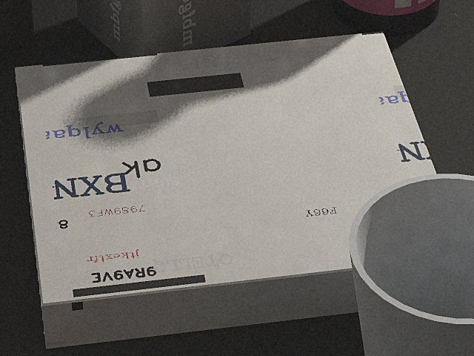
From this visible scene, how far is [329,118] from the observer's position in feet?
2.863

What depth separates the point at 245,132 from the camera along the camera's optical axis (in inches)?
34.02

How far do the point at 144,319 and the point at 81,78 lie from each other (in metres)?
0.158

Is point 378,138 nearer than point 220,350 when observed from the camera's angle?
No

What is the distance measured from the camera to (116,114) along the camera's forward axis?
2.868ft

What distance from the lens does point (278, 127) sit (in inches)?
34.14

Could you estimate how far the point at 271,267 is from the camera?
2.604 feet

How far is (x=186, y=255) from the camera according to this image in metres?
0.799

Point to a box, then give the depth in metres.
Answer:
(208, 182), 0.836 metres

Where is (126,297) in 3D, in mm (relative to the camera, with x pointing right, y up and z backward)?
(-49, -53, -781)

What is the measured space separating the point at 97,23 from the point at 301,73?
129mm

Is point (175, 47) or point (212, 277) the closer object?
point (212, 277)

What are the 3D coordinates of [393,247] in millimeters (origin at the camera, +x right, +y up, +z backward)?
(68, -30, -761)

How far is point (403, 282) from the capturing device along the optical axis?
2.542 ft

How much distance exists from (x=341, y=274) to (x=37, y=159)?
16.3 cm

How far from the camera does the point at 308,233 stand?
810mm

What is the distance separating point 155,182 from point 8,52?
157 millimetres
